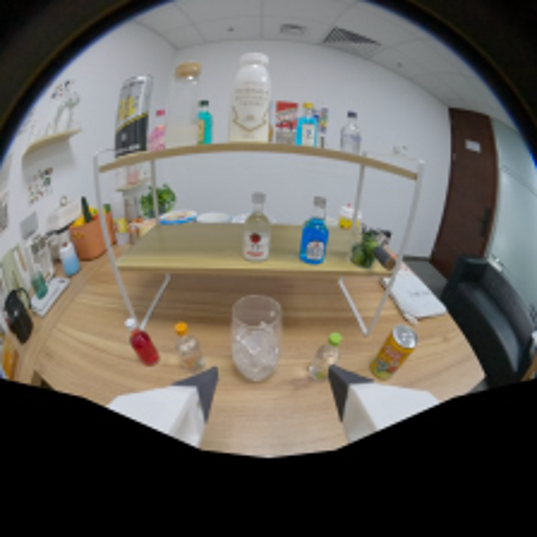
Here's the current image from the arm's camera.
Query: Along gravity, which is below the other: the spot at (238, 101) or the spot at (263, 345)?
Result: The spot at (263, 345)
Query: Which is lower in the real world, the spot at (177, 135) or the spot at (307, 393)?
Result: The spot at (307, 393)
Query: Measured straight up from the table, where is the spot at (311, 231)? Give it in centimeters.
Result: 21.2 centimetres
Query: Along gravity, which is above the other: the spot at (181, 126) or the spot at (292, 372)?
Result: The spot at (181, 126)
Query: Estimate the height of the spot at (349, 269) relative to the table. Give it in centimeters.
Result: 16.0 centimetres
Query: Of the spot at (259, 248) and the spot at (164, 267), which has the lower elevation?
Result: The spot at (164, 267)
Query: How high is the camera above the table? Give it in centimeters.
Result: 31.0 centimetres
